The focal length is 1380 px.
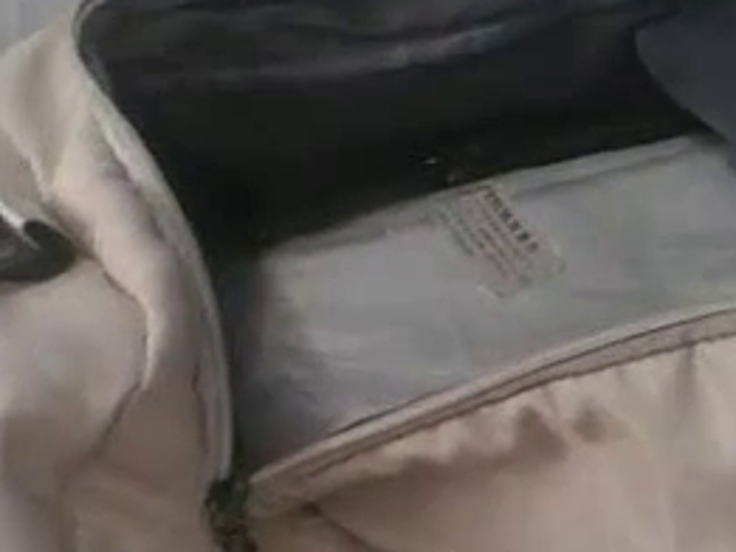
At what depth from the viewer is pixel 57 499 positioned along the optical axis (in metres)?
0.336

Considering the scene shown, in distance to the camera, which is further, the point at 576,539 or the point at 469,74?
the point at 469,74

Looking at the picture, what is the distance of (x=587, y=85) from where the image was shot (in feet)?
1.724

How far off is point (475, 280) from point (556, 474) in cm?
14.8

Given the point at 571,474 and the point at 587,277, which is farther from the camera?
the point at 587,277

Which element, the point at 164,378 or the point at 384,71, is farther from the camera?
the point at 384,71

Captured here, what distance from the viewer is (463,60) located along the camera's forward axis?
1.668ft

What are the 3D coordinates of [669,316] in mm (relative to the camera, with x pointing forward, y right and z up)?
(326, 70, -10)

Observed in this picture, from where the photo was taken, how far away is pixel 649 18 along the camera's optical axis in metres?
0.510

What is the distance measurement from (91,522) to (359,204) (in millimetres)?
220

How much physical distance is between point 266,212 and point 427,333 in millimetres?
89

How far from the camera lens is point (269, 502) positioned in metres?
0.368

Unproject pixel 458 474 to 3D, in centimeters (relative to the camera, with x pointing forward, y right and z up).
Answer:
(36.2, 2.4, -5.2)

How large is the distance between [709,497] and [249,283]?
0.706ft

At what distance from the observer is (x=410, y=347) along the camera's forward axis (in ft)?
1.564

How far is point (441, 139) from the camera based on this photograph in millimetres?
530

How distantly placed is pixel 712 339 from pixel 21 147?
230 mm

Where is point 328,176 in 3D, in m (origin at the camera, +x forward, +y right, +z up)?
(0.529, -0.015, 0.038)

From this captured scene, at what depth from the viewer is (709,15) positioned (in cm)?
50.4

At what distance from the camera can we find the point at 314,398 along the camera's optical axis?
460 millimetres

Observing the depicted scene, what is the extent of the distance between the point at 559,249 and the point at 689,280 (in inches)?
1.87
